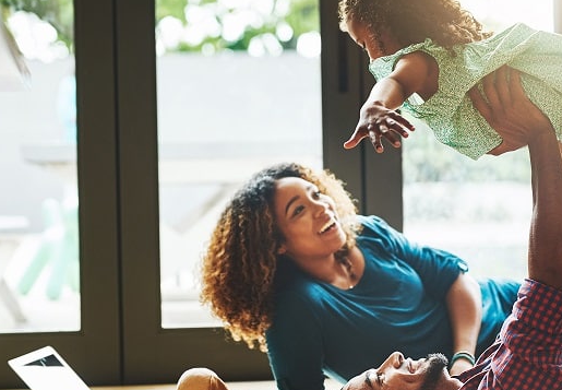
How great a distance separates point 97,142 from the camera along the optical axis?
3110mm

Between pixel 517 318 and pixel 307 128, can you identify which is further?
pixel 307 128

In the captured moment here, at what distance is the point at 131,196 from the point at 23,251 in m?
0.43

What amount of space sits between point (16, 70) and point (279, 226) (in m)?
1.00

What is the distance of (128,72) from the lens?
312cm

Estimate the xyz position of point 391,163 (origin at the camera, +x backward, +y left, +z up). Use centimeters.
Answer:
(-314, -38, 11)

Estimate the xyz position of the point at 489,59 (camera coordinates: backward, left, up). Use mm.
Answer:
(-1723, -393, 255)

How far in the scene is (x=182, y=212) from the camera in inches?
125

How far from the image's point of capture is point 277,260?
2370 mm

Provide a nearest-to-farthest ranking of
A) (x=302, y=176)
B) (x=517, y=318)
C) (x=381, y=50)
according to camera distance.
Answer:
1. (x=517, y=318)
2. (x=381, y=50)
3. (x=302, y=176)

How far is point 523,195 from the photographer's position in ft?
10.6

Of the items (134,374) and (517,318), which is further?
(134,374)

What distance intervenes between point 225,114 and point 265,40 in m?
0.29

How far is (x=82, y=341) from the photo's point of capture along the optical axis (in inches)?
122

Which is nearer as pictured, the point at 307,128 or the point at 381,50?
the point at 381,50

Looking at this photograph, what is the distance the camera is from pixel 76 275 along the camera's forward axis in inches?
124

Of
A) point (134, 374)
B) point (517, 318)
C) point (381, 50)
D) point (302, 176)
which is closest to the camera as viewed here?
point (517, 318)

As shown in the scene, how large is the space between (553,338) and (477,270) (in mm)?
1734

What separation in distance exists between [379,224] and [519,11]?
1132mm

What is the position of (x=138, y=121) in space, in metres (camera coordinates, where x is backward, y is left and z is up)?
(-3.12, 0.48, 0.24)

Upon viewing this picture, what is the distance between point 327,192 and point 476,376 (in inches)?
38.1

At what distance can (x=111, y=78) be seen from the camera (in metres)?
3.11

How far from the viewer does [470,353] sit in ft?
7.27
